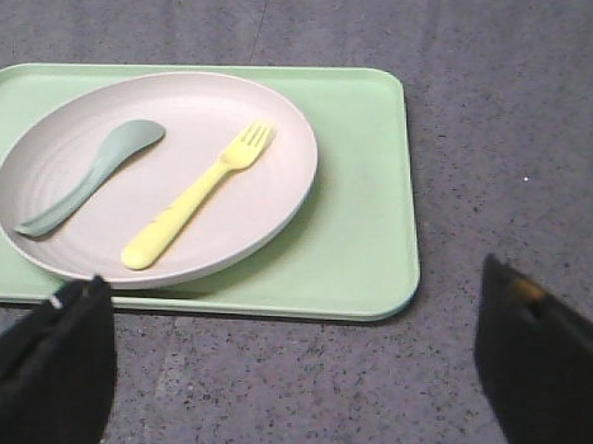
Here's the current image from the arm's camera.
### Am I to the right of the grey-green spoon-like utensil, meaning I should slide left? (yes/no)
yes

### How deep is the pale yellow fork relative to the fingertips, in the gripper's pointing direction?
304mm

### How far forward, along the gripper's axis, is the grey-green spoon-like utensil from the tips of the jaws?
329mm

### How far apart sideways are the gripper tips and the pale yellow fork, and in what direction?
64mm left

